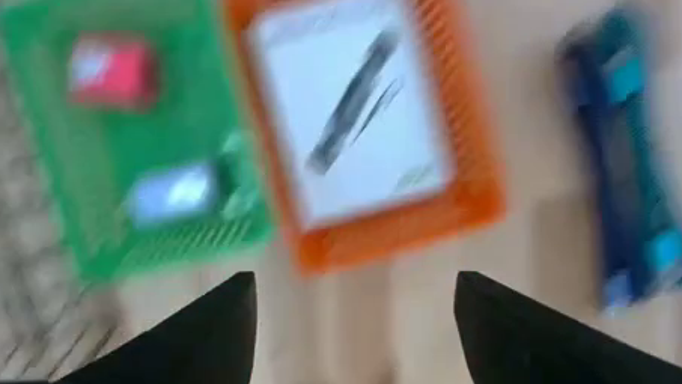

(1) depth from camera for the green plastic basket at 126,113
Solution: 305 millimeters
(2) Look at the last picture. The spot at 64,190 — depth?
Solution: 285 millimeters
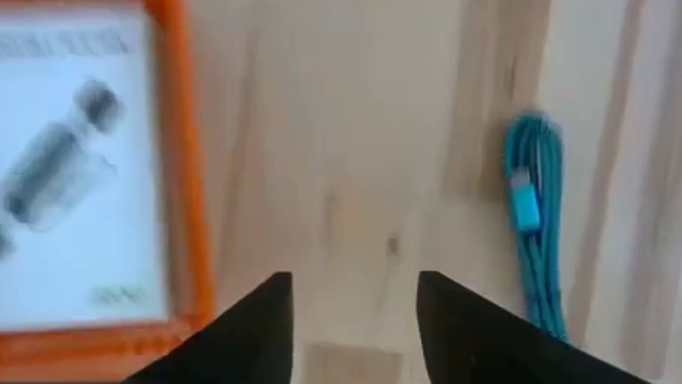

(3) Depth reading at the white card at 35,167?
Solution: 178 millimeters
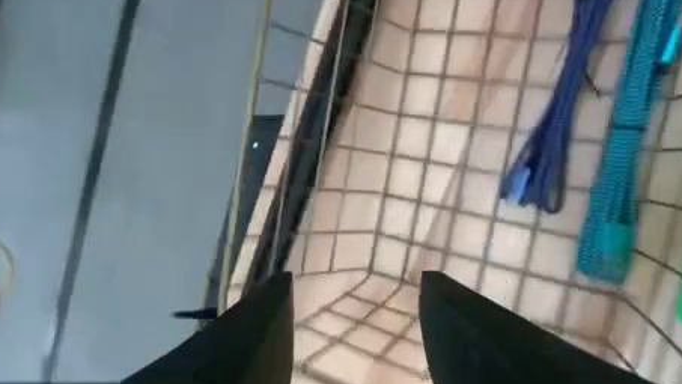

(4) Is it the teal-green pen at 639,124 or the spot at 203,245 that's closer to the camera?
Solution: the teal-green pen at 639,124
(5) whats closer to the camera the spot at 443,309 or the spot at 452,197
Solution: the spot at 443,309
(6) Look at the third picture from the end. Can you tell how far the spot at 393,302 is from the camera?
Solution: 322 millimeters
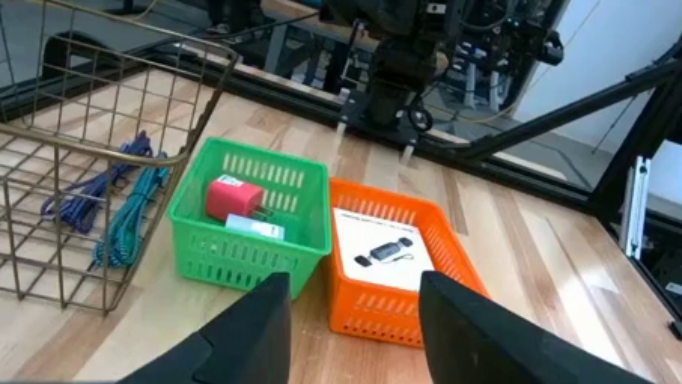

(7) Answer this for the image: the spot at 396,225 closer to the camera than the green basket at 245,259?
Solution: no
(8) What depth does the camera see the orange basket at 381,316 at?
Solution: 344 millimeters
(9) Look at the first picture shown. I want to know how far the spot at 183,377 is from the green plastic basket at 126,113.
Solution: 280 millimeters
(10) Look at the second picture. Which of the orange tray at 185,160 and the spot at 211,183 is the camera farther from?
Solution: the spot at 211,183
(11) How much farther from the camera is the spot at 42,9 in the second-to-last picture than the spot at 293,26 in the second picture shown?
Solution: 1846 millimeters
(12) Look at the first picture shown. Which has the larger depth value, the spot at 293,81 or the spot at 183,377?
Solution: the spot at 293,81
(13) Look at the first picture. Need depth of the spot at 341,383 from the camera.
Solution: 330 millimeters
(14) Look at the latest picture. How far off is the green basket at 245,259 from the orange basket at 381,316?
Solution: 104 millimeters
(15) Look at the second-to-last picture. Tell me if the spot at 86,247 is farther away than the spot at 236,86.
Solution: yes
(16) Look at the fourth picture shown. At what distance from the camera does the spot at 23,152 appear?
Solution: 426 millimeters
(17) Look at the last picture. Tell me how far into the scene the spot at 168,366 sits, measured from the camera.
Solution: 63 millimeters
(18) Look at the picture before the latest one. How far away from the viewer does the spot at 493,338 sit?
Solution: 74 millimeters
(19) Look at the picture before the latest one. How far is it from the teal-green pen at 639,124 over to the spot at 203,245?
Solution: 1534 millimeters
